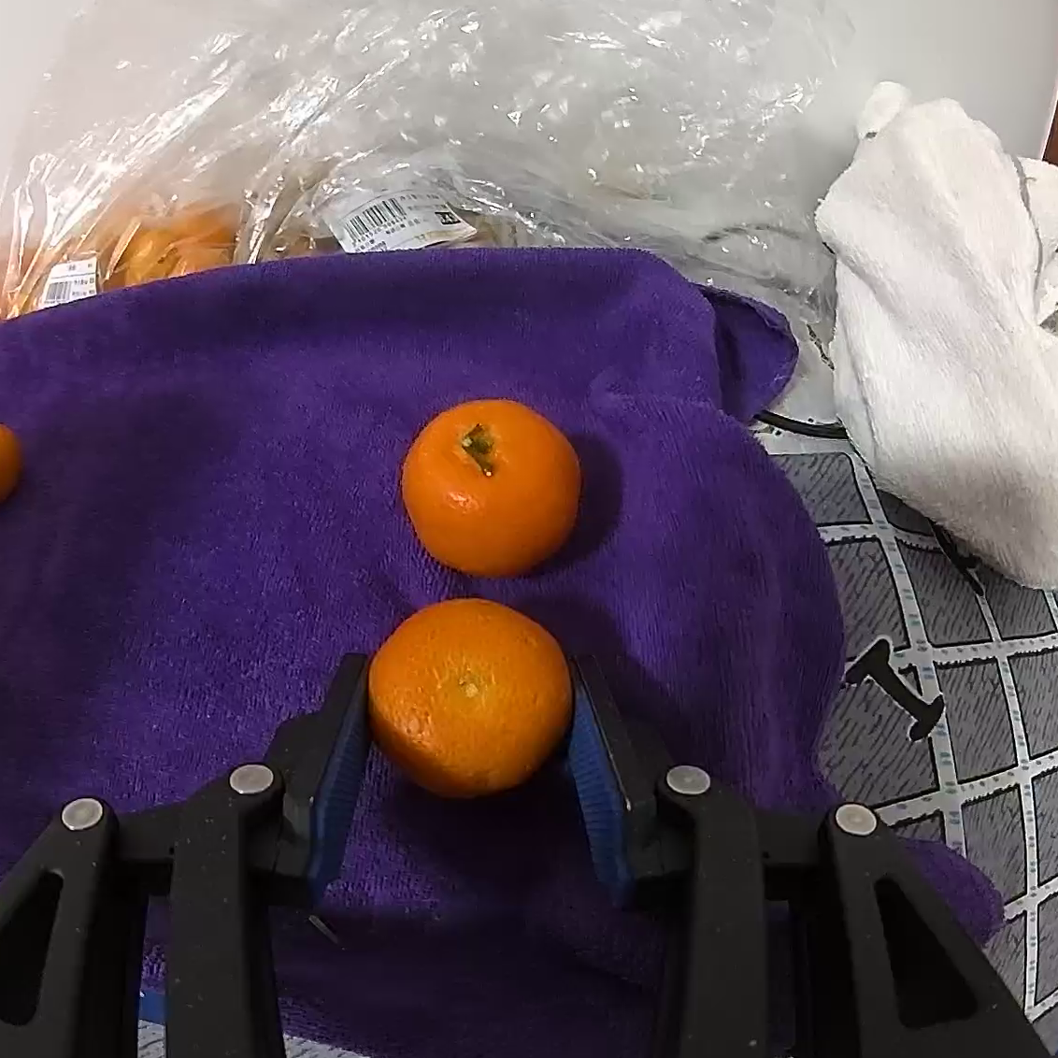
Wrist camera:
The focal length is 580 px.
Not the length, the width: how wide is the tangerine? 3.8 cm
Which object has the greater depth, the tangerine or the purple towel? the purple towel
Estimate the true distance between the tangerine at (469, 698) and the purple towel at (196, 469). 12.7 cm
